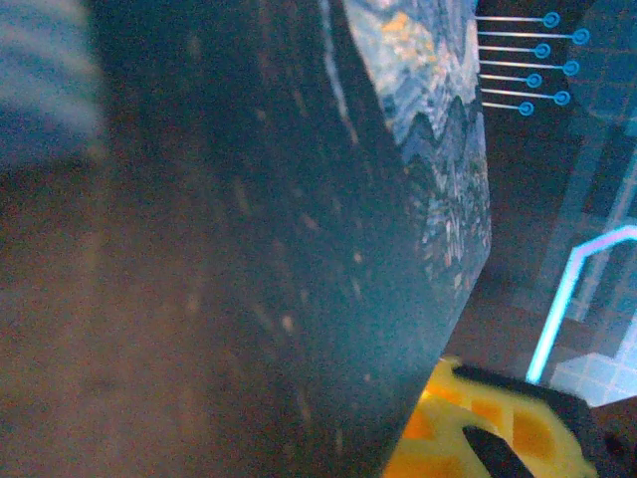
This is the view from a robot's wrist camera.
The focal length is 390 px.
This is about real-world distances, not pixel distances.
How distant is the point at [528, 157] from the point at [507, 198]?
64 mm.
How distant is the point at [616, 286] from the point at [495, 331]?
180 mm.
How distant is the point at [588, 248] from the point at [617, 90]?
208 mm.
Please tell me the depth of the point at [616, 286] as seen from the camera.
531 mm.
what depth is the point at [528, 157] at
547 mm.
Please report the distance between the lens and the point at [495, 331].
629 mm.
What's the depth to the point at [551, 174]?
538 mm.
